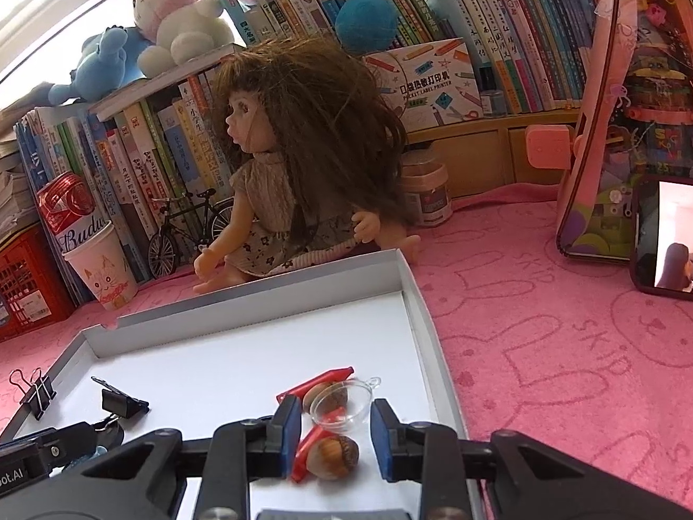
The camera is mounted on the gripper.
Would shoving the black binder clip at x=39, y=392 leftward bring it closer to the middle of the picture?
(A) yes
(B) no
(B)
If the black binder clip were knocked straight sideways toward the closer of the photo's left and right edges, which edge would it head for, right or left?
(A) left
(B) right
(A)
